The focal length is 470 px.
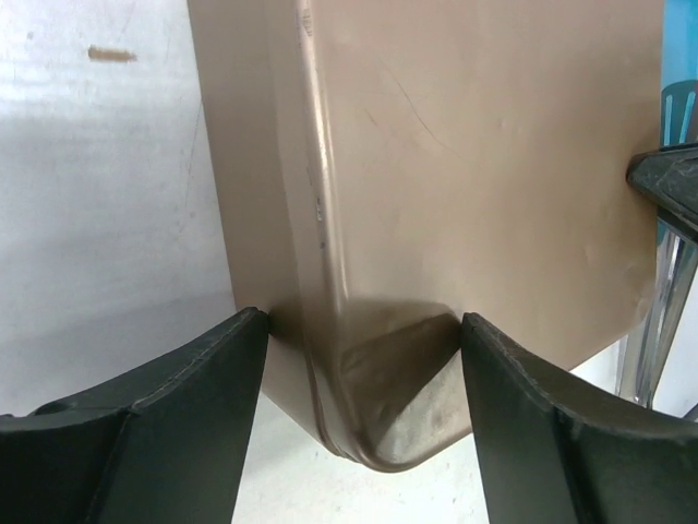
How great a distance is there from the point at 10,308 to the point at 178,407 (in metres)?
0.08

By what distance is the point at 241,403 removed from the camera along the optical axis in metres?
0.12

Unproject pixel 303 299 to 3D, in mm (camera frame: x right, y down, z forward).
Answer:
(-12, 10, 131)

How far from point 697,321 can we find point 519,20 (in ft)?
1.56

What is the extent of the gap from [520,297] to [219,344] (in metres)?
0.10

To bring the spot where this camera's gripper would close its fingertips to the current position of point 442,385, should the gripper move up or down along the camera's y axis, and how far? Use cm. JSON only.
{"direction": "down", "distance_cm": 2.0}

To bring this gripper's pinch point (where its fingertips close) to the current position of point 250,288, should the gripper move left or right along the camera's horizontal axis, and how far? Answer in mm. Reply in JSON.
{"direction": "left", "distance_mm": 37}

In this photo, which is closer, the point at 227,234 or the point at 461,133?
the point at 461,133

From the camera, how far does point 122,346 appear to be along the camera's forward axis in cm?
15.7

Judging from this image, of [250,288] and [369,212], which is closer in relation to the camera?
[369,212]

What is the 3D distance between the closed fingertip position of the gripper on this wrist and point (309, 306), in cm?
2.6

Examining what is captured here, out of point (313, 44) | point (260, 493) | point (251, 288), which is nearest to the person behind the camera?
point (313, 44)

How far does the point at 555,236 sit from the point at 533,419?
111mm

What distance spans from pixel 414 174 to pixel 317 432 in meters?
0.08

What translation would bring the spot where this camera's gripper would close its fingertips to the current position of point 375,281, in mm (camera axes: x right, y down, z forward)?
(3, -14, -23)

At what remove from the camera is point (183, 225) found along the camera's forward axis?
161 millimetres

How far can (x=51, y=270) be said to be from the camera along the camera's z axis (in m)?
0.14

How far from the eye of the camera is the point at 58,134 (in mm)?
138

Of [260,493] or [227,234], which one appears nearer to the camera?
[227,234]

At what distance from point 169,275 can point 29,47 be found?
7.3cm

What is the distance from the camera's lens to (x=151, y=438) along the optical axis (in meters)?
0.08

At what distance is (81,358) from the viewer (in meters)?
0.15

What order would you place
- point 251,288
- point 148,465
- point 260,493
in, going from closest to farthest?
1. point 148,465
2. point 251,288
3. point 260,493

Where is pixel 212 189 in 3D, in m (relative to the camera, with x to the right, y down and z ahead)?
(-0.046, -0.025, 0.164)

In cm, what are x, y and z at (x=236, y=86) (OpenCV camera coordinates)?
(-3.2, -5.0, 13.7)

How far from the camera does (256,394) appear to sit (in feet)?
0.45

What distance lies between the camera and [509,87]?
0.484 ft
